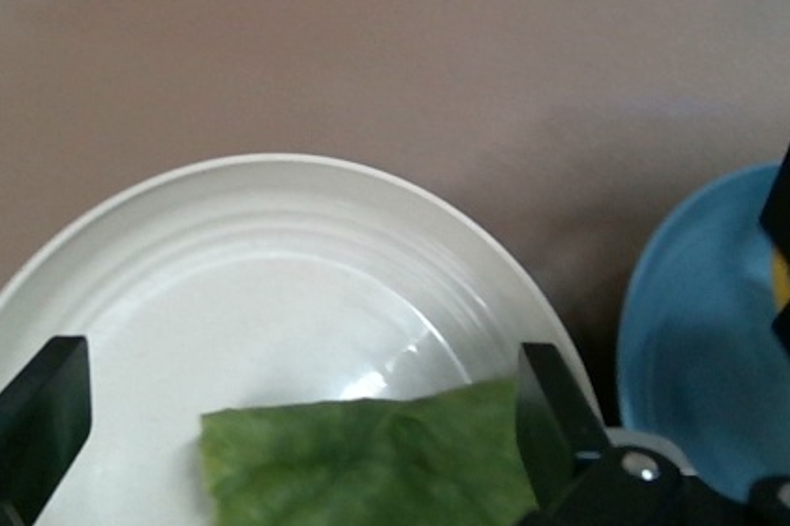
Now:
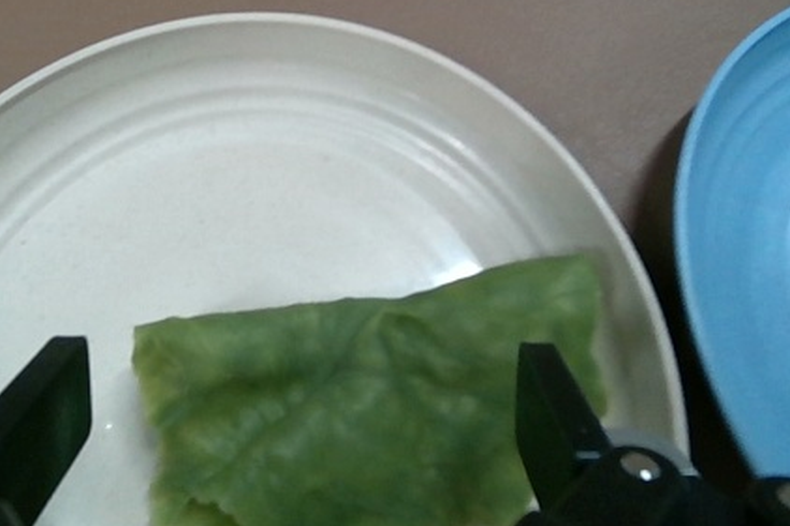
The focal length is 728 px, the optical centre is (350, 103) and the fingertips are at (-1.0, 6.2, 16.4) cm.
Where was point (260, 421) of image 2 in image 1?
[295, 497]
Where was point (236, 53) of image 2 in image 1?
[278, 183]
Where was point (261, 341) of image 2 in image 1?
[297, 432]
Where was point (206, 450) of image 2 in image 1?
[253, 517]
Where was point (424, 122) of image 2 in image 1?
[426, 252]
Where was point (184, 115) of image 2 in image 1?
[232, 231]
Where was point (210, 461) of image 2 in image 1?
out of view
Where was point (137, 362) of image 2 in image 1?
[201, 444]
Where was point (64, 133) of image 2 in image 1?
[134, 242]
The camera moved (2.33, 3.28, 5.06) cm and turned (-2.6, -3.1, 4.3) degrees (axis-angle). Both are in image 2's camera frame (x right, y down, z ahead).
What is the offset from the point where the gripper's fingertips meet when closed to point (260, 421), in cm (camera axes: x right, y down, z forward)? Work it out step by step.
Match in image 1: (295, 497)
Lens distortion: small
With the camera's turn undone = (295, 497) rotated by (2.6, 3.1, -4.3) degrees = (363, 456)
Parallax in x = 363 − 260 = 103 px
Pixels from centre = 363 − 350 = 13 px
Depth = (focal length × move right − pixels from centre × move ahead) / parallax = (728 × 2.33 − 13 × 5.06) / 103 = (1696.24 − 65.78) / 103 = 1630.46 / 103 = 15.8 cm
Right of the camera = (x − centre x) × depth / focal length = (260 − 350) × 15.8 / 728 = -2.0 cm
Down from the camera = (y − centre y) × depth / focal length = (421 − 103) × 15.8 / 728 = 6.9 cm
Offset = (right, down, depth) − fingertips = (-2.0, 6.9, 15.8) − (-1.0, 6.2, 16.4) = (-1.0, 0.7, -0.6) cm
Between the fingers? yes
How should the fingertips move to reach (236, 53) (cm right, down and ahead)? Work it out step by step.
Match in image 1: (278, 183)
Lens distortion: small
With the camera's turn undone = (278, 183) rotated by (2.6, 3.1, -4.3) degrees = (323, 153)
Parallax in y = 153 − 53 = 100 px
Pixels from centre = 153 − 103 = 50 px
Depth = (focal length × move down − pixels from centre × move ahead) / parallax = (728 × 3.28 − 50 × 5.06) / 100 = (2387.84 − 253) / 100 = 2134.84 / 100 = 21.3 cm
Right of the camera = (x − centre x) × depth / focal length = (236 − 350) × 21.3 / 728 = -3.3 cm
Down from the camera = (y − centre y) × depth / focal length = (53 − 103) × 21.3 / 728 = -1.5 cm
Offset = (right, down, depth) − fingertips = (-3.3, -1.5, 21.3) − (-1.0, 6.2, 16.4) = (-2.3, -7.7, 4.9) cm
Between the fingers? no
